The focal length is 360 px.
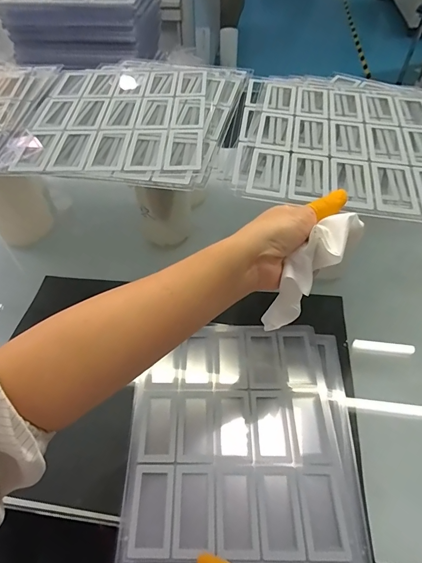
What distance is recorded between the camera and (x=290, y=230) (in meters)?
0.316

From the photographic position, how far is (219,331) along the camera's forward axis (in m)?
0.497

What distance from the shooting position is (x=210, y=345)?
1.600ft

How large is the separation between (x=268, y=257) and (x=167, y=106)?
28.2 cm

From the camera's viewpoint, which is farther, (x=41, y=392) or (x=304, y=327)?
(x=304, y=327)

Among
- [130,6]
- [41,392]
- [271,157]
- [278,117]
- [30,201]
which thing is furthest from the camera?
[130,6]

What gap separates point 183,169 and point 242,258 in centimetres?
14.0

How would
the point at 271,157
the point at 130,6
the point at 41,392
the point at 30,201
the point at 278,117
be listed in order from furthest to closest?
1. the point at 130,6
2. the point at 30,201
3. the point at 278,117
4. the point at 271,157
5. the point at 41,392

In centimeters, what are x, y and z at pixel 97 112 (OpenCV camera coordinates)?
(-14.9, -22.2, 46.9)

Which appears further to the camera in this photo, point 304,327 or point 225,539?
point 304,327

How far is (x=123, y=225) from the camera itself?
0.759 m

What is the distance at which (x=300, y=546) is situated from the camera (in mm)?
348

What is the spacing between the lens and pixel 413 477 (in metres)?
0.675

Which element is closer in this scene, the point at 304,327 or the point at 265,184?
the point at 265,184

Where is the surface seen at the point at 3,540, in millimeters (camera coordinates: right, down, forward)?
(-271, 338, 460)

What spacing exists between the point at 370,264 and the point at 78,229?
2.030 ft

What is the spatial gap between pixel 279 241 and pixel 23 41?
77.8cm

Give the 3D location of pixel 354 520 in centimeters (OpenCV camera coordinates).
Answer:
(14.5, 24.1, 36.9)

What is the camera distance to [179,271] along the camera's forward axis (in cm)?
29.8

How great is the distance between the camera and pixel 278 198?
36.7 cm

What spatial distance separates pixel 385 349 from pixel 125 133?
64.7cm

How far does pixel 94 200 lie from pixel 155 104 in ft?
0.955

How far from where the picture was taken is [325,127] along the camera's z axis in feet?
1.490
